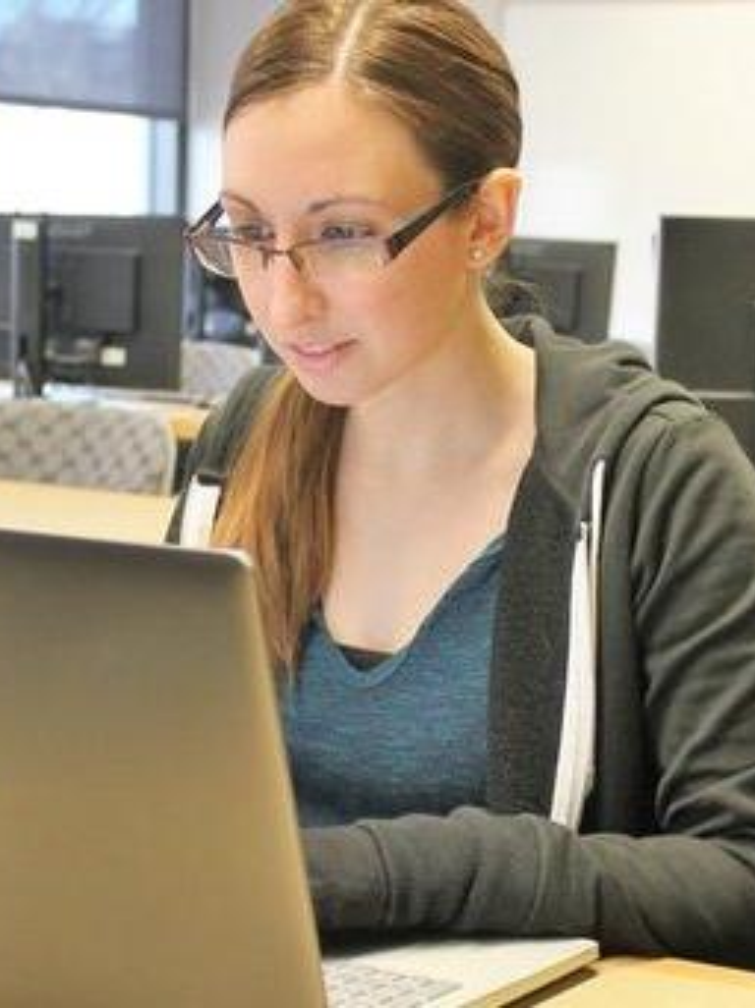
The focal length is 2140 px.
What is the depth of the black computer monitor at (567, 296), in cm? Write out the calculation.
Edges: (503, 266), (616, 266)
Physical size: about 23.7 cm
Size in the image = 616 - 503 = 113 px
Depth = focal length * physical size / size in the image = 2140 * 23.7 / 113 = 448.8 cm
